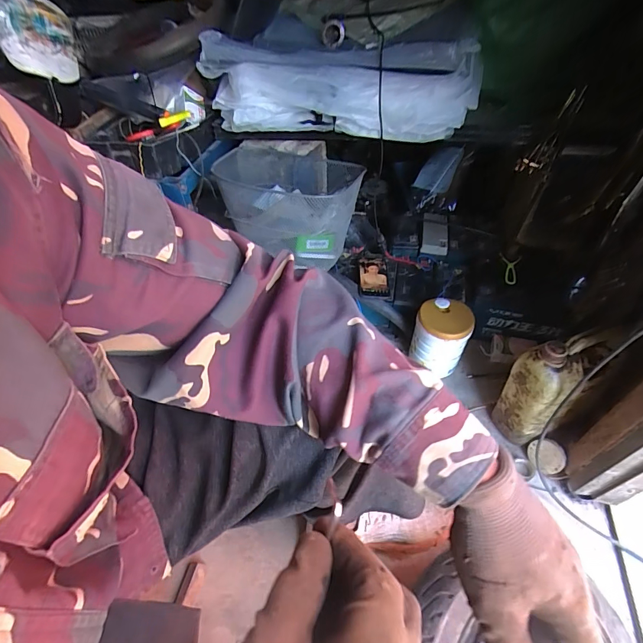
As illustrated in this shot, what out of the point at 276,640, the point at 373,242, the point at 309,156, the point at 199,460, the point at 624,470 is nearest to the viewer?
the point at 276,640

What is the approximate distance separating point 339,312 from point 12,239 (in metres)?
0.210

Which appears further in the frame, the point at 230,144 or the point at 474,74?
the point at 230,144

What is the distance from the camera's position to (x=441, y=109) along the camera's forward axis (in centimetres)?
78.7

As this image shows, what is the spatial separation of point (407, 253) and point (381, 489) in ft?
2.290

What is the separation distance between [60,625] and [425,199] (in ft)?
4.251

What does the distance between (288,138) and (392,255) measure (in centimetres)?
40.8

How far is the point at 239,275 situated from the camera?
28.6cm

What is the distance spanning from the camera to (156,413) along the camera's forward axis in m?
0.352

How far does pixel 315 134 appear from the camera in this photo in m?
0.897

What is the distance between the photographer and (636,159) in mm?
644

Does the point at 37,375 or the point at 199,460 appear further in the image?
the point at 199,460

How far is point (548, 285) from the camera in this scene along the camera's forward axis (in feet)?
3.220

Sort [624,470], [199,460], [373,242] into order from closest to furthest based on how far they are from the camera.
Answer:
[199,460], [624,470], [373,242]

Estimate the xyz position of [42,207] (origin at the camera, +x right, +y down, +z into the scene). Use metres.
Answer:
(-0.137, -0.056, 0.185)

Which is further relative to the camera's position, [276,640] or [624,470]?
[624,470]

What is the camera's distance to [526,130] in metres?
0.889

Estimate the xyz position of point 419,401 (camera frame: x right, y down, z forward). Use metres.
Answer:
(0.071, 0.058, 0.274)

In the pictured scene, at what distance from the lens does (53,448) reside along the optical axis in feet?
0.611

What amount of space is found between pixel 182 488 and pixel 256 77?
78.0 cm

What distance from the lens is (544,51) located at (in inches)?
34.38

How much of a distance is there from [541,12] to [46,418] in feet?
3.793

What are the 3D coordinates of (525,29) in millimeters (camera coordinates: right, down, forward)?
(460, -659, 849)
